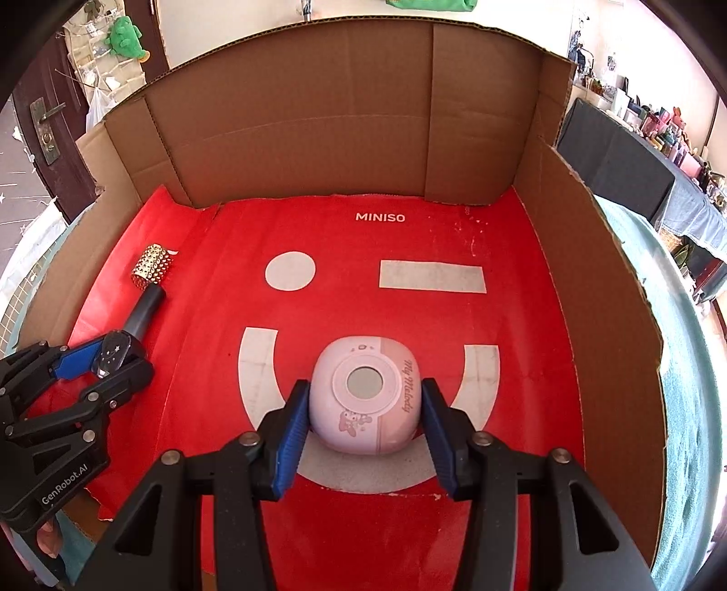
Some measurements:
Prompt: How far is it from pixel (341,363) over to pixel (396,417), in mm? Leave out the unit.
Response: 30

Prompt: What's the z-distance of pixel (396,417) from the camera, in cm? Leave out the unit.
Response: 9.4

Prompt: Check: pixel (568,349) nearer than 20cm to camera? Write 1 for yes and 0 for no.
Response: 1

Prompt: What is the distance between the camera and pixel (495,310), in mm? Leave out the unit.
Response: 148

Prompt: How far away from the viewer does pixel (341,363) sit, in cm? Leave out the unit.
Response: 10.7

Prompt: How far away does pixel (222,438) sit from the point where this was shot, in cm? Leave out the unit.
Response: 11.4

